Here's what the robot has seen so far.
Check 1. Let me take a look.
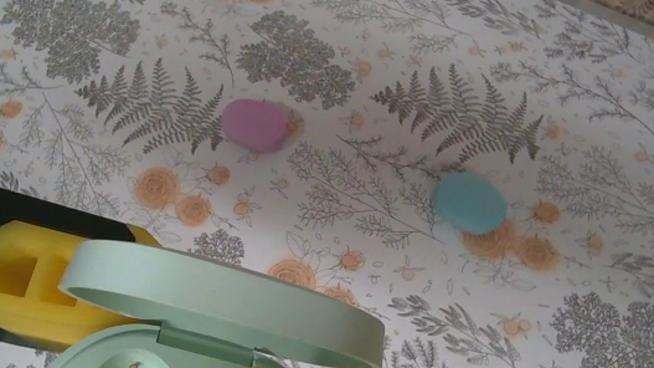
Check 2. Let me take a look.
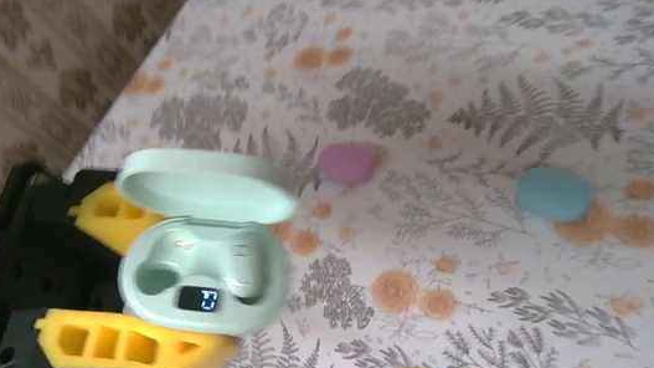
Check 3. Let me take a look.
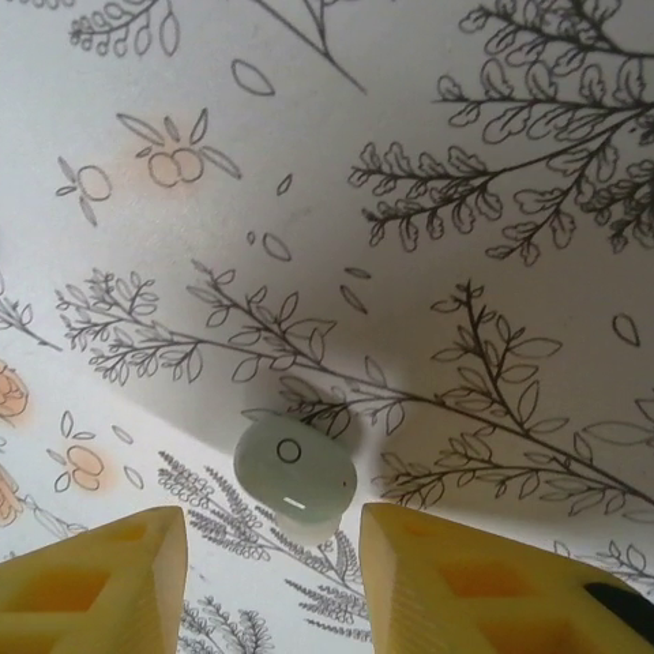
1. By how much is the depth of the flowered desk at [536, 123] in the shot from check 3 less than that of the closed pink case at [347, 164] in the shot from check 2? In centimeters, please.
44.1cm
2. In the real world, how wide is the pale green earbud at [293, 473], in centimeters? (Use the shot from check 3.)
2.1cm
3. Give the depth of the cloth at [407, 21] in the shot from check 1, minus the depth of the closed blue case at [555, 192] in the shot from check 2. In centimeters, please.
7.7cm
